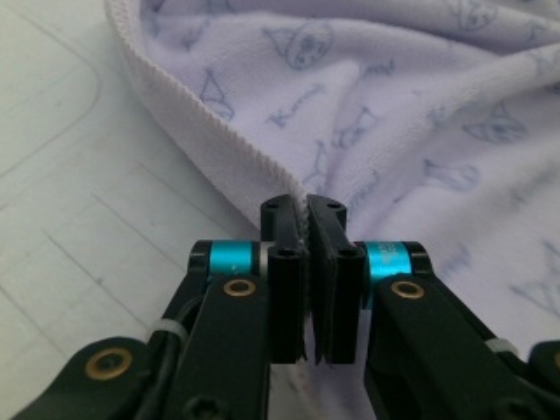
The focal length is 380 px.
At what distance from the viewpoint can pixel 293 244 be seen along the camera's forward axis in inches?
3.29

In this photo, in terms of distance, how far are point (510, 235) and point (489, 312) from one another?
0.043 meters

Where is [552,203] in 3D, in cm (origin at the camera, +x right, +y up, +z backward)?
(11.3, 0.3, -16.3)

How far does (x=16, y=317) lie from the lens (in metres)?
0.106

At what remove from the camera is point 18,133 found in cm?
14.0

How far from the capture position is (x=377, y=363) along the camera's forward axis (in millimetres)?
75

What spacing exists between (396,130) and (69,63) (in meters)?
0.146

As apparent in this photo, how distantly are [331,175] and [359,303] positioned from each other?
0.252 ft

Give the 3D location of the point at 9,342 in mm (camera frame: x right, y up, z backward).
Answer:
(-76, -37, -103)

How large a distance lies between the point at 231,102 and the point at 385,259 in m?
0.110

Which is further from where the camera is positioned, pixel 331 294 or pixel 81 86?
pixel 81 86

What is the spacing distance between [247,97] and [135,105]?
0.048 meters

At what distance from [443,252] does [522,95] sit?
11.2cm

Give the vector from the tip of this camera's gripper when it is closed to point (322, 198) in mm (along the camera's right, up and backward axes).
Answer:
(8, 11, 0)

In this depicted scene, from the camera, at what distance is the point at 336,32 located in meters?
0.189

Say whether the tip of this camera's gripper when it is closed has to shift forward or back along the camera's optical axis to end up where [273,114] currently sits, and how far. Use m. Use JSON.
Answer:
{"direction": "forward", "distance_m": 0.051}

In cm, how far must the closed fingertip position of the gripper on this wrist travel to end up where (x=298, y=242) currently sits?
2.9

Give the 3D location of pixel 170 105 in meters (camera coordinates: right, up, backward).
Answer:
(-0.039, 0.037, -0.133)

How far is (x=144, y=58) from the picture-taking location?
0.434 ft

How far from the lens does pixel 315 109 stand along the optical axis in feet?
0.554

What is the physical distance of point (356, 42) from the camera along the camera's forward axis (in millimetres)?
189

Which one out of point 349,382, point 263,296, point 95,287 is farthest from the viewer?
point 95,287

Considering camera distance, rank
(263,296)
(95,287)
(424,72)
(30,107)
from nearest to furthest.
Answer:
(263,296) → (95,287) → (30,107) → (424,72)

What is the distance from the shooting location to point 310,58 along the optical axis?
0.184m

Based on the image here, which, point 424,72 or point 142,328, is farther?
point 424,72

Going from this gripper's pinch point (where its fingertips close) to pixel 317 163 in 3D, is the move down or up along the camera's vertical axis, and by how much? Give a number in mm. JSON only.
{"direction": "up", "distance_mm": 25}

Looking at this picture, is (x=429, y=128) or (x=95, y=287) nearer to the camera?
(x=95, y=287)
